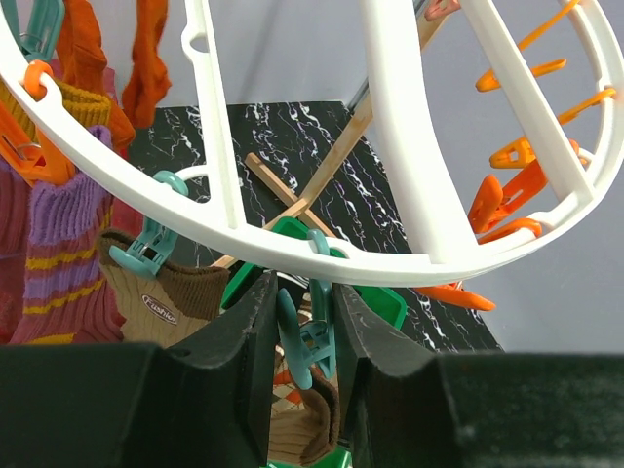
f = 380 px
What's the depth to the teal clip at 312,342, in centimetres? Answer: Approximately 14.5 centimeters.
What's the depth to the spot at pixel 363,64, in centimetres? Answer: Approximately 85.3 centimeters.
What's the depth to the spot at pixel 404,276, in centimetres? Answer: Approximately 13.2 centimeters.
